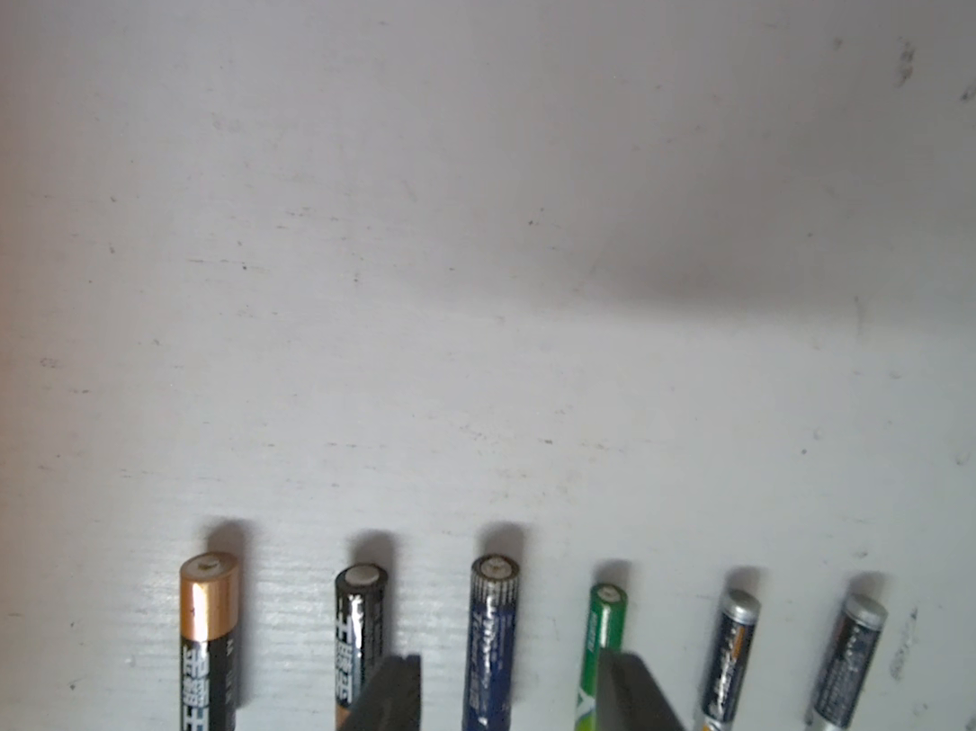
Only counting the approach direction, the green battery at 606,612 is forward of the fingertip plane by five centimetres.
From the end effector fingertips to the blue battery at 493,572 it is six centimetres.
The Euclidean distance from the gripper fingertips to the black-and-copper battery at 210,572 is ten centimetres.
